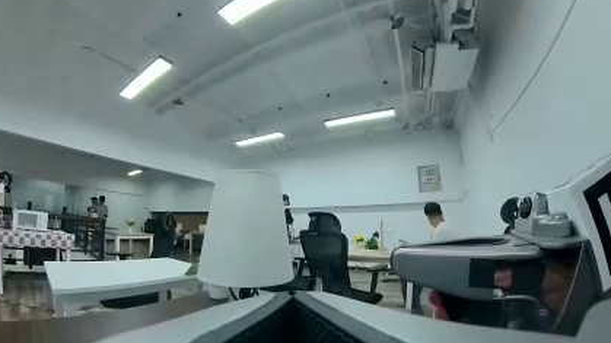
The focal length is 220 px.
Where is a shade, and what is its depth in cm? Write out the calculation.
Pixel: (245, 248)
Edges: (245, 171), (245, 286)
Size in the image = 286 - 171 = 115 px
Real size ≈ 16.9 cm
Depth = focal length × real size / size in the image = 220 × 16.9 / 115 = 32.3 cm
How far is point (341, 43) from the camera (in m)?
2.629
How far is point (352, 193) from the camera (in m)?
4.642
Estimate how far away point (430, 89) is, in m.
2.571
